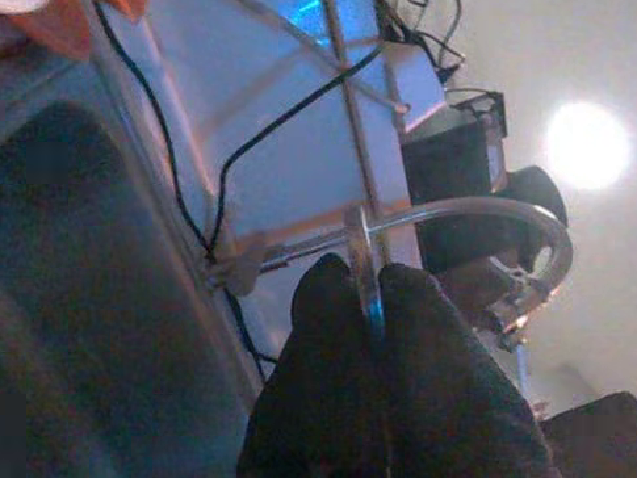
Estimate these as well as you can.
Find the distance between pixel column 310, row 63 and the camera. Roughly 0.474 metres
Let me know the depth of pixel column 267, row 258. Roughly 0.522 metres
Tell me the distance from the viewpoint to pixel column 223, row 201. Roughly 0.521 metres
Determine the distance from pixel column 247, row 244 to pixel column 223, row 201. Roughly 0.050 metres
